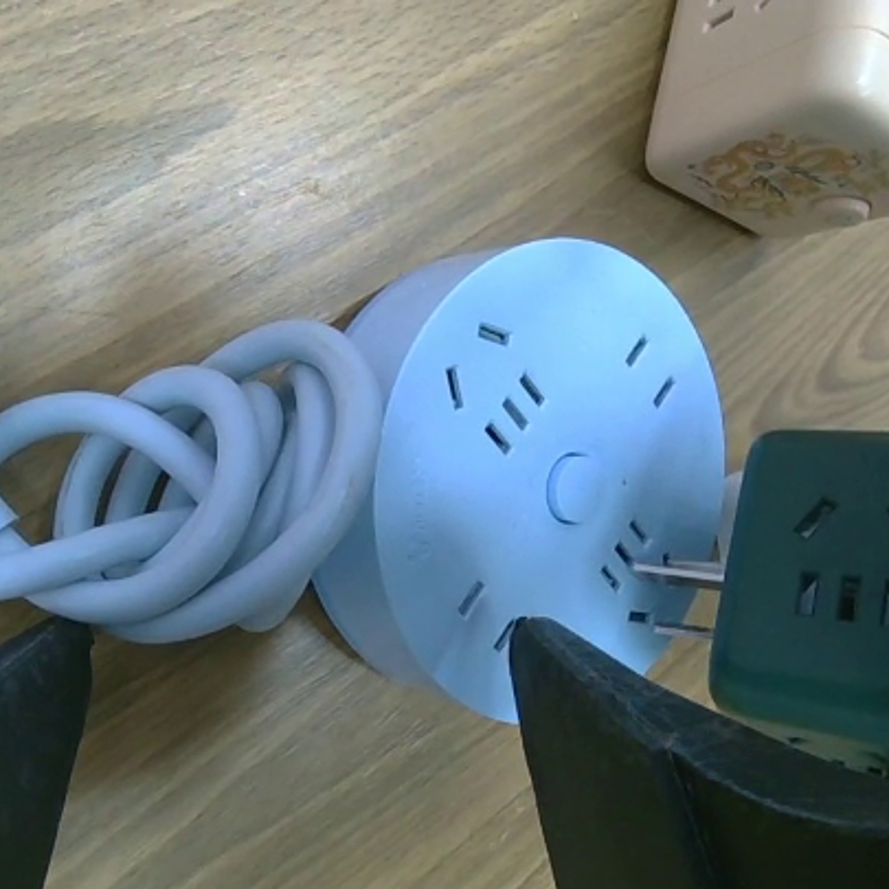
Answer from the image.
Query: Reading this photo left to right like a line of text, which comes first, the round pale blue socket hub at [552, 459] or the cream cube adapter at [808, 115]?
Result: the round pale blue socket hub
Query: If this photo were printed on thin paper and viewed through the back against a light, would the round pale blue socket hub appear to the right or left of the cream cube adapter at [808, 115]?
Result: right
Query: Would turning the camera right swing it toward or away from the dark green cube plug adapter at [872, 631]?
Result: toward
